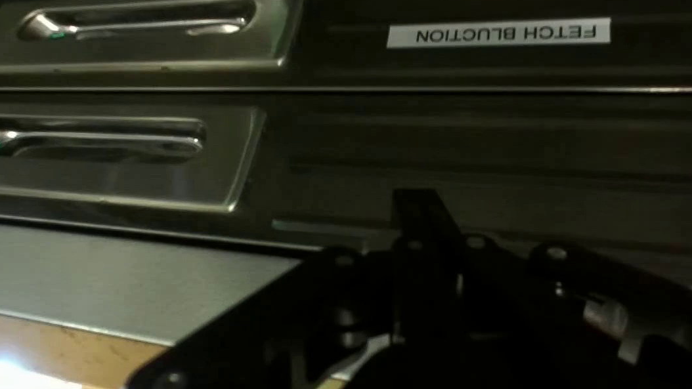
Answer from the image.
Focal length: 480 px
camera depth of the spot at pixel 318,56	23.9 centimeters
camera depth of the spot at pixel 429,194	16.5 centimeters
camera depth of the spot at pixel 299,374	10.5 centimeters
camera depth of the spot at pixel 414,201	15.5 centimeters
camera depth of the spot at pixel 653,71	19.3 centimeters
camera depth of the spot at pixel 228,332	9.3 centimeters
